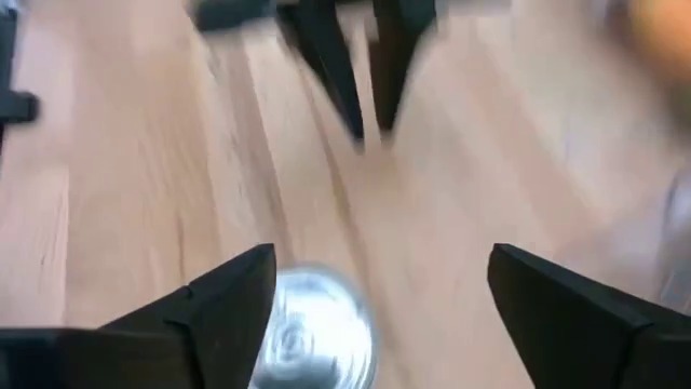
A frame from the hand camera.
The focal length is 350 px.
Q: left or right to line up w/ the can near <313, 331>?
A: Hmm, left.
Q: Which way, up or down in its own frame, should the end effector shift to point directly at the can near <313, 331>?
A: Go down.
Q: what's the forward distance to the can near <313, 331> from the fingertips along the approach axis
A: About 5.2 cm along the axis.
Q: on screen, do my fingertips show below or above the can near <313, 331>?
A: In the 2D image, the fingertips are above the can near <313, 331>.
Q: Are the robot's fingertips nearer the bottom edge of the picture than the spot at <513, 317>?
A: No.
